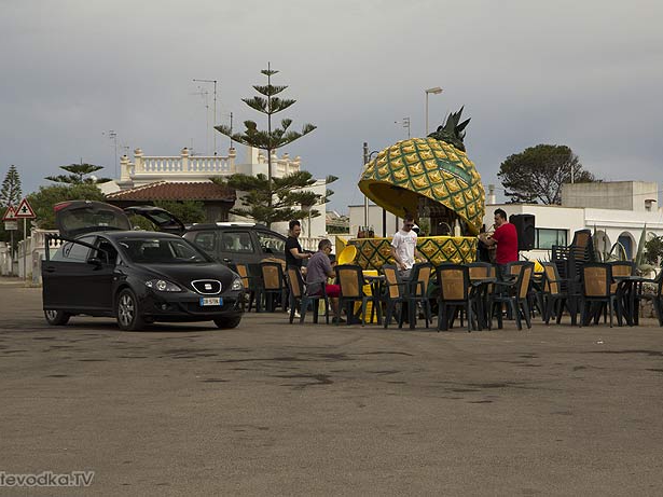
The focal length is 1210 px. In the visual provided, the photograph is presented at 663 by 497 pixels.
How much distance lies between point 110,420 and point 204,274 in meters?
9.66

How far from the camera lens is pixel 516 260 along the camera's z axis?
20.5 metres

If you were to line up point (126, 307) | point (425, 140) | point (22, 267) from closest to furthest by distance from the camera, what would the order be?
point (126, 307), point (425, 140), point (22, 267)

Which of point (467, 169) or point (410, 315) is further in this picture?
point (467, 169)

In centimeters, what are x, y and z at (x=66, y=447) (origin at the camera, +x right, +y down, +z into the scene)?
(-160, 120, 732)

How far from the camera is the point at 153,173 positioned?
6939 centimetres

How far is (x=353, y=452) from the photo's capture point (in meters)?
7.17

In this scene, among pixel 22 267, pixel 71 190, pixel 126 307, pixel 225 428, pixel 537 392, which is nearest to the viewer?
pixel 225 428

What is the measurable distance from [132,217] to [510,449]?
49.1 metres

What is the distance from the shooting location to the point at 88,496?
598cm

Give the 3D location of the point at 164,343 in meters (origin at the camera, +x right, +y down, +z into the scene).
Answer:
(-2.14, 1.22, 15.55)

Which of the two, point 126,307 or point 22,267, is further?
point 22,267

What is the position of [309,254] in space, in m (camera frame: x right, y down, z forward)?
(-0.41, 0.12, 22.91)

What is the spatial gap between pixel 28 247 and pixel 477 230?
38.7 meters

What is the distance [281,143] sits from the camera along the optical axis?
6080 centimetres

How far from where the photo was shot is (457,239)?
71.8 ft

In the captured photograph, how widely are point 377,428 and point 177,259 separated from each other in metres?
11.2

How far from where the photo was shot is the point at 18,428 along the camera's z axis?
8.13 meters

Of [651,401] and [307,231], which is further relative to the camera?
[307,231]

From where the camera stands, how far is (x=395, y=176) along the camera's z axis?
23.2 metres

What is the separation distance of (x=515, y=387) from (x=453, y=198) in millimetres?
12867

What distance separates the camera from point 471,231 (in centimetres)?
2398

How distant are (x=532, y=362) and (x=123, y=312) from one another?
759 centimetres
